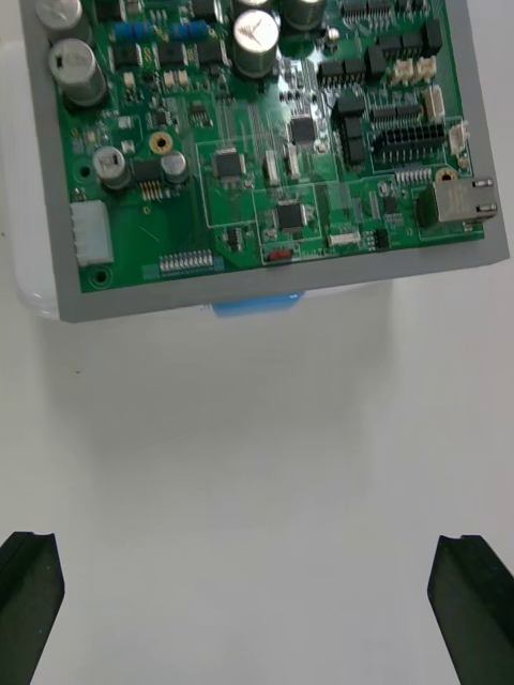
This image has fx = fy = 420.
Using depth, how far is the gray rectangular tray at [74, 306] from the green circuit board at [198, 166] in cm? ~7.7 centimetres
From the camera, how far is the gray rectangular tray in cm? ~17.2 centimetres
